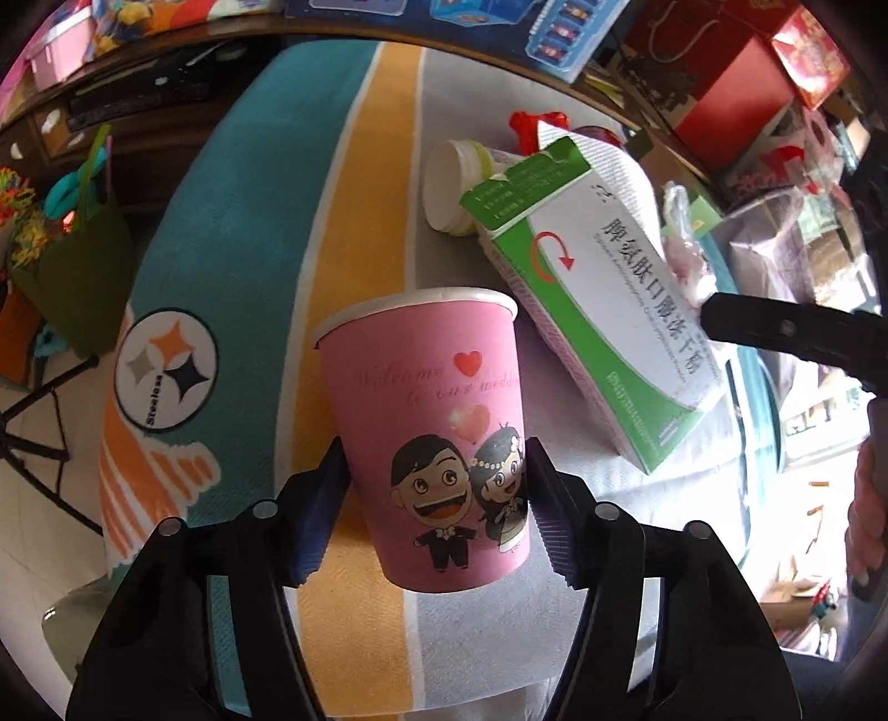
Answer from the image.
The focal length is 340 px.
Q1. Determine whether the pink paper cup is narrower than 2 cm. Return a boolean.
A1. False

Q2. Estimate how far from the lens the pink paper cup is. Answer in centimeters.
A2. 7.9 cm

